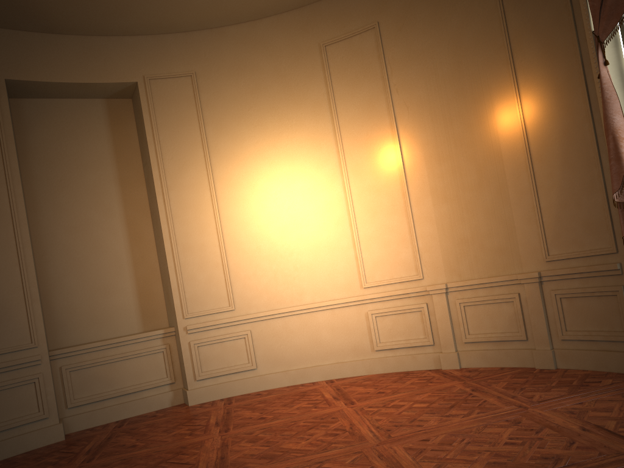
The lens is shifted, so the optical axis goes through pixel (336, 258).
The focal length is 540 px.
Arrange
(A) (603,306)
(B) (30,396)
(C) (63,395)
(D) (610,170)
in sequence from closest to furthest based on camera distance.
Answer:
(D) (610,170)
(A) (603,306)
(B) (30,396)
(C) (63,395)

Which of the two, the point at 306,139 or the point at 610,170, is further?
the point at 306,139

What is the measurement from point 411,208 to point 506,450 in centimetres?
312

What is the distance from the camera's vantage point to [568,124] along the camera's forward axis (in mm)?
4504

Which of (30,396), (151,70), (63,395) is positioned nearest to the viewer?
(30,396)

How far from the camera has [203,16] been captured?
6.04m

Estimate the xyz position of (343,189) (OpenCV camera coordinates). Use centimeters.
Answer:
(8, -79, 611)

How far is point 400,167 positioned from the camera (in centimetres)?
580

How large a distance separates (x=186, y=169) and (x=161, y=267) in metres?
1.23

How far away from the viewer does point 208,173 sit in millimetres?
6258

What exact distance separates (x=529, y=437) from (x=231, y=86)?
4967mm

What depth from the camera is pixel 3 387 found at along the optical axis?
5144 mm

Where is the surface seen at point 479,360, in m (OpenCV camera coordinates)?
(1.44, 1.02, 5.44)

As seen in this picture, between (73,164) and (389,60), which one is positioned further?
(73,164)

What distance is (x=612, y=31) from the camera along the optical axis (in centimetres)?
426

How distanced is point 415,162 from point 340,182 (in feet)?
2.95

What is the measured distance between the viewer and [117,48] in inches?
241

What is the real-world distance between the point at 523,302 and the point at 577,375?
843 millimetres

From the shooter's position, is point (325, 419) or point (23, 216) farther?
point (23, 216)

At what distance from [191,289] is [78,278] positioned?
4.21 ft

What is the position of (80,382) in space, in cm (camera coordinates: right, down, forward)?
(-276, 133, 581)

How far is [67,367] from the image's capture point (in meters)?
5.75

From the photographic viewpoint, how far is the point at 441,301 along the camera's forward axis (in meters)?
5.62
